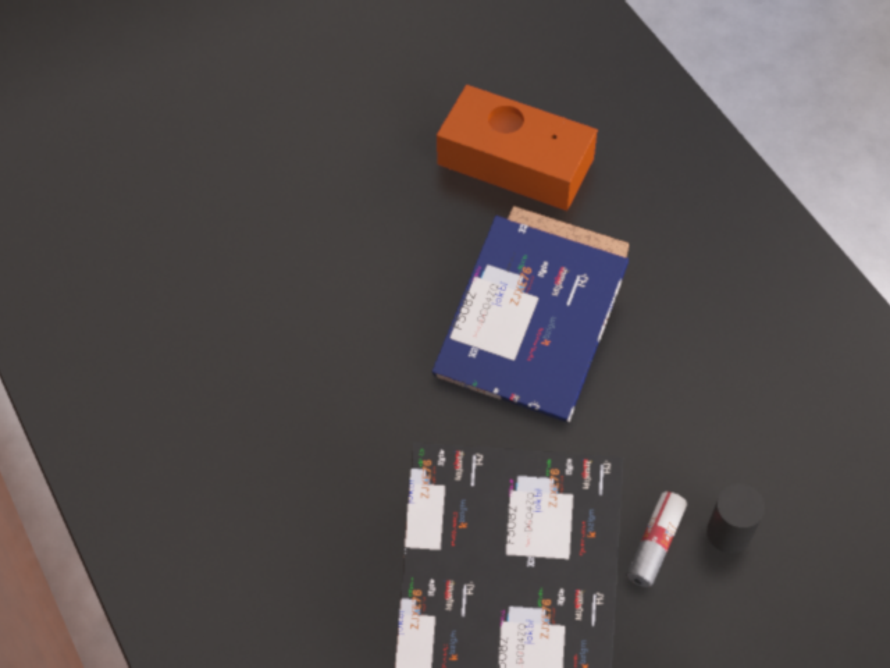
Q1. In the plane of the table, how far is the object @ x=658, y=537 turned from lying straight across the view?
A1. 63 deg

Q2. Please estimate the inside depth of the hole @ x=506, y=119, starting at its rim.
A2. 0.7 cm

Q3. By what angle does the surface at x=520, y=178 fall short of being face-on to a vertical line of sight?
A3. 90 deg

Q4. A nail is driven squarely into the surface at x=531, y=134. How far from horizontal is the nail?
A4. 90 deg

